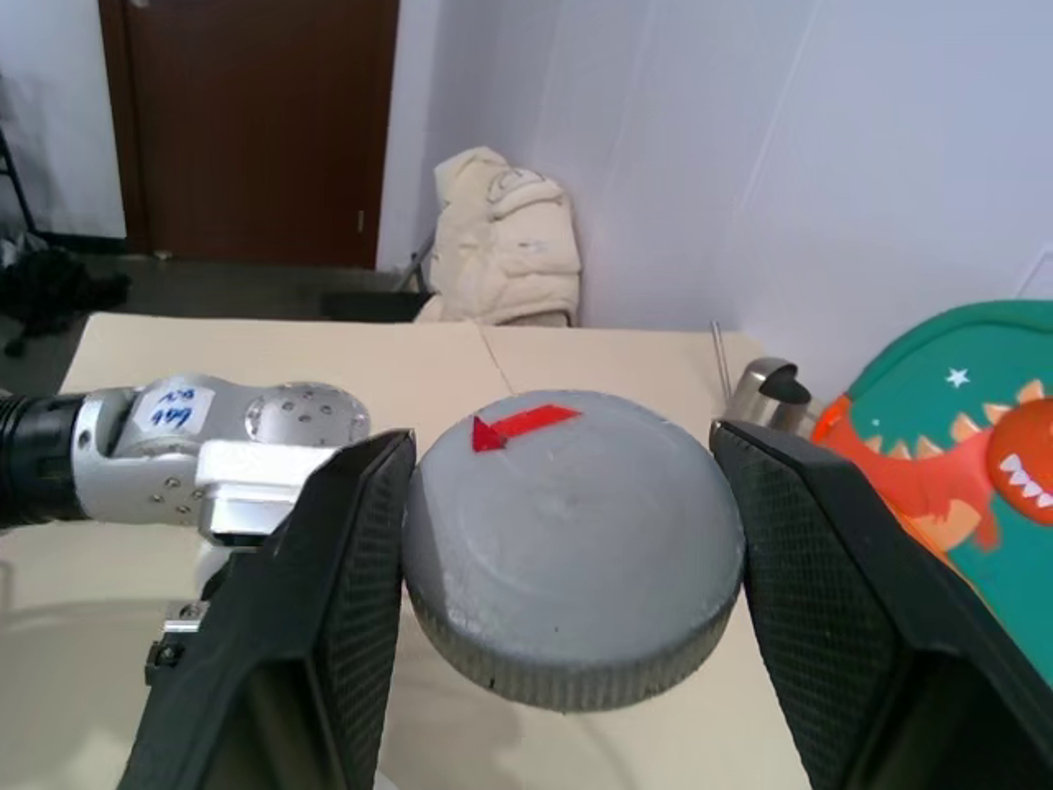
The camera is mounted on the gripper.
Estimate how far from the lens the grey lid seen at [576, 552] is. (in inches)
3.3 inches
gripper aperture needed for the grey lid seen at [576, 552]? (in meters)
0.045 meters
